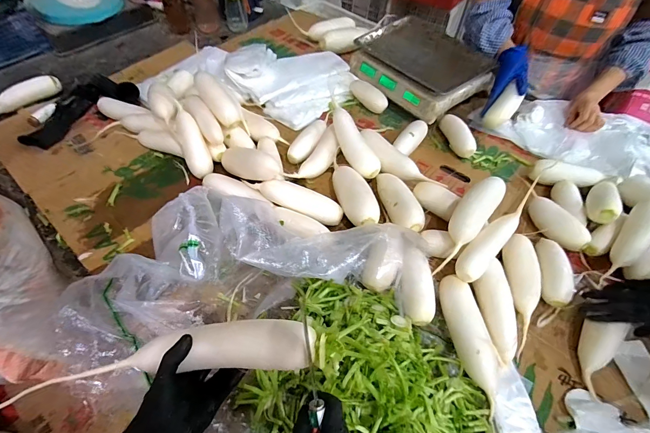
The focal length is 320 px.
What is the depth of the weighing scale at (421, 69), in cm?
95.2
